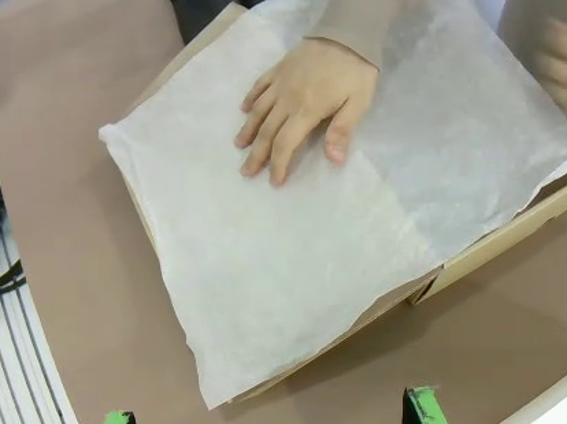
<question>am i right that the spot at pixel <178, 349> is further from camera than the spot at pixel <330, 89></question>
<answer>yes</answer>
<question>The spot at pixel <412, 302> — depth?</question>
<answer>45.3 centimeters</answer>
<question>Estimate the camera's range to the spot at pixel <71, 279>.</question>
<answer>54.3 centimeters</answer>
